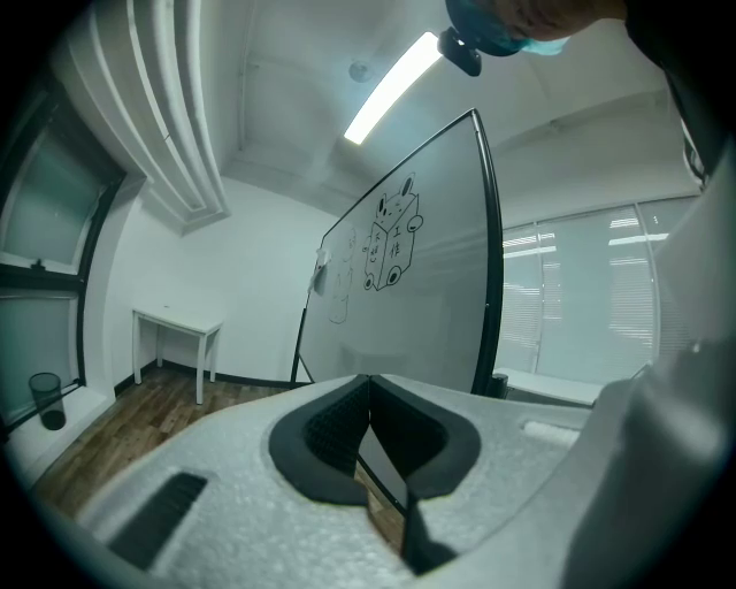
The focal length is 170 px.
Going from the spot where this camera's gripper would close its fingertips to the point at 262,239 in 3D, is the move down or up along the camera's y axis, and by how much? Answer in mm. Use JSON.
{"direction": "up", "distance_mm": 730}

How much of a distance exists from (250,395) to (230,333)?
780 mm

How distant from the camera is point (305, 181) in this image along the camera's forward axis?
2351 mm

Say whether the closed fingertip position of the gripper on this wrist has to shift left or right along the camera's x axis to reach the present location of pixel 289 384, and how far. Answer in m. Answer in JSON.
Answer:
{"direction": "left", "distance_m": 1.085}

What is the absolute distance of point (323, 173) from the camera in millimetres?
2493

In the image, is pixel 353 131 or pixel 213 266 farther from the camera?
pixel 213 266

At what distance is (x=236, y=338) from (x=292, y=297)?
892 mm

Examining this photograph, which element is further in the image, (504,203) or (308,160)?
(308,160)

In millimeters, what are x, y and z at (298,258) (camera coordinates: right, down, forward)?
(-948, -457, 2225)

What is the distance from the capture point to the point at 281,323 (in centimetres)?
208.9

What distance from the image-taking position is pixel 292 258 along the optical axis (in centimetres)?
218.6

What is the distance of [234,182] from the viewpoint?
5.810 ft

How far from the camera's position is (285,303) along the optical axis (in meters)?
2.127

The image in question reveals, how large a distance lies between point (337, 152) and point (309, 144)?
1.488ft

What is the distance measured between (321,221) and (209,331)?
197.9 centimetres

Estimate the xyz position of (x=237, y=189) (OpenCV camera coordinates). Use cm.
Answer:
(-176.5, -138.6, 180.5)

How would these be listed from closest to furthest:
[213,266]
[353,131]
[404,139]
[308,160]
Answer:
[353,131] < [213,266] < [404,139] < [308,160]

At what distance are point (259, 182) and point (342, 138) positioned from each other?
1364mm

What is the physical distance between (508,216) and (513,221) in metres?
0.093

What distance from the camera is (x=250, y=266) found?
1.917 metres

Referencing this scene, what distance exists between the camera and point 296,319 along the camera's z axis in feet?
7.170

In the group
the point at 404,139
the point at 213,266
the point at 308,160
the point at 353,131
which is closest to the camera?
the point at 353,131

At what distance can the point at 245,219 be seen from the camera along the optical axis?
188.0 centimetres

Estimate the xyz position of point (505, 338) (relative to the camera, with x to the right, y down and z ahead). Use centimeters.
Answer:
(148.2, 50.8, 156.9)

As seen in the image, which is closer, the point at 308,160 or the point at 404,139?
the point at 404,139

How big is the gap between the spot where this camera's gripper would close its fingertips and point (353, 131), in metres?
2.136

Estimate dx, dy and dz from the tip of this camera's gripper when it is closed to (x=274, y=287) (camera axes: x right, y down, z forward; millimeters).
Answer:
(-1217, -118, 1953)
